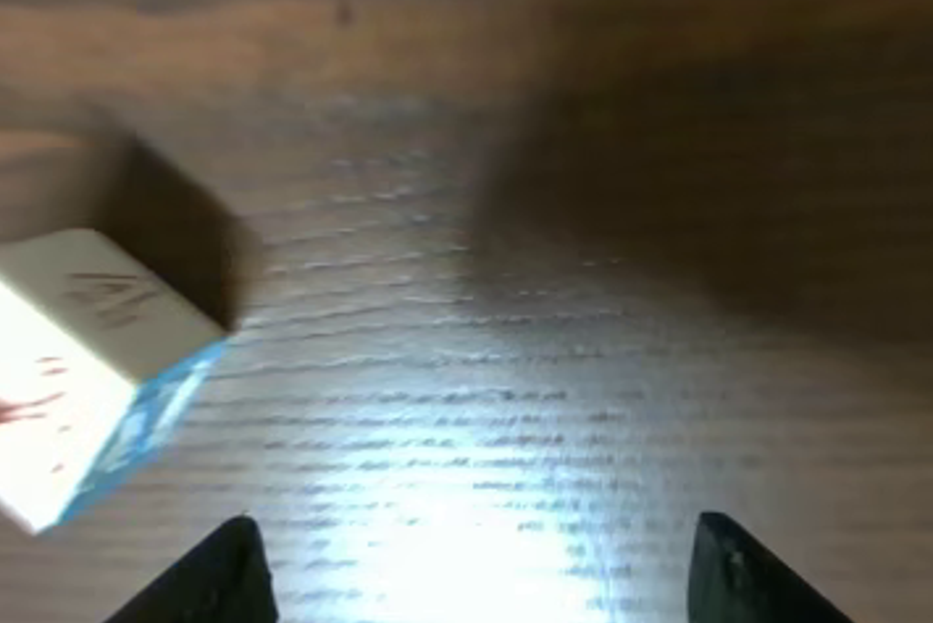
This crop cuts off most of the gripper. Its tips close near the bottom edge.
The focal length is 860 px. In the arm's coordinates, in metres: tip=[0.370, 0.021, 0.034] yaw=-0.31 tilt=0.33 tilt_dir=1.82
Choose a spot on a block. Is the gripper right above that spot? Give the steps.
Block: pixel (61, 353)
Where the gripper would land: (516, 454)
Error right in the image: about -0.059 m
Error up in the image: about 0.021 m
Image right, in the arm's axes = (cos(yaw), sin(yaw)) = (cos(-0.31), sin(-0.31)) = (0.952, -0.305)
Image up, in the arm's axes = (-sin(yaw), cos(yaw)) = (0.305, 0.952)
Move = error right * image right + error up * image up = -0.059 * (0.952, -0.305) + 0.021 * (0.305, 0.952) = (-0.050, 0.038) m
New position = tip + move = (0.370, 0.021) + (-0.050, 0.038) = (0.320, 0.059) m
Length of the move = sqrt((-0.050)^2 + 0.038^2) = 0.063 m
Lined up (within 0.02 m)? 0.063 >= 0.02, so no
